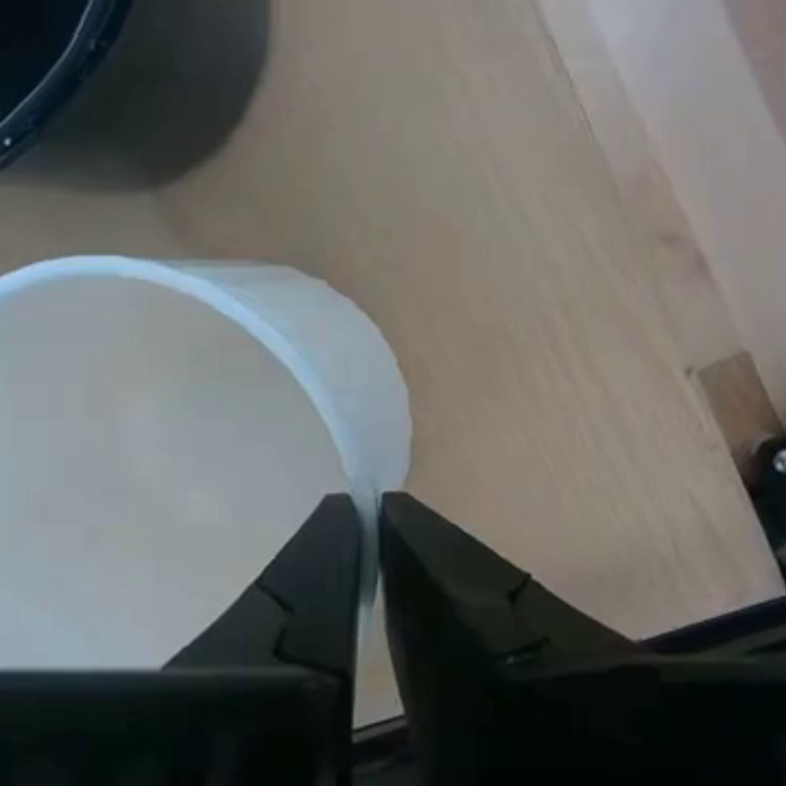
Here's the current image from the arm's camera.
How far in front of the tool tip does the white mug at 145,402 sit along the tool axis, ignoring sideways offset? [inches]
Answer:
1.6 in forward.
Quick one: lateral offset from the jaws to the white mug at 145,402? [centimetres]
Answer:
4.2 cm to the left, more or less.
